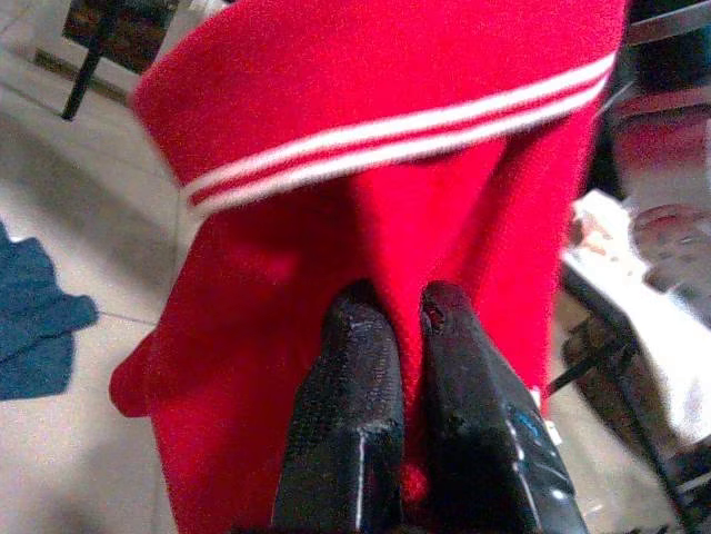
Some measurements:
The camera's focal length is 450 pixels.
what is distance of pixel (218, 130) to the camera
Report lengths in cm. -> Roughly 7.7 cm.
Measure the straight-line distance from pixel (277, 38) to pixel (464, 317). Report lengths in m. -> Roughly 0.056 m.
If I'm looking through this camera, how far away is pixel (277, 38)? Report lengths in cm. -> Roughly 7.6 cm.
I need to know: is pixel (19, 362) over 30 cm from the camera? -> Yes.
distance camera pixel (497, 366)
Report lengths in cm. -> Roughly 6.5 cm.
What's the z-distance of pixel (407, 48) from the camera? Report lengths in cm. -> Roughly 7.5 cm.
